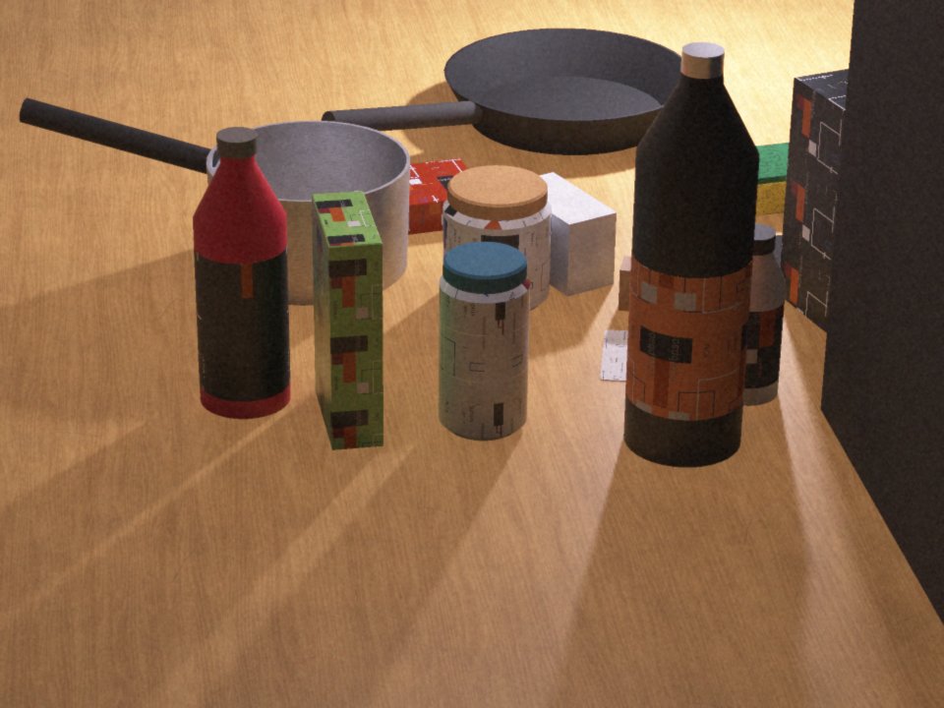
distance from camera to the jar at pixel 483,340?
a. 193 centimeters
b. 96 centimeters
Answer: a.
Along the camera's viewing axis, how much farther is the surface at 543,52 than the box at pixel 348,320?
a. 136 centimeters
b. 71 centimeters
c. 500 centimeters
d. 261 centimeters
Answer: b.
Are the camera and the bottle at pixel 691,271 separated by more than 100 centimeters?
a. No
b. Yes
Answer: b.
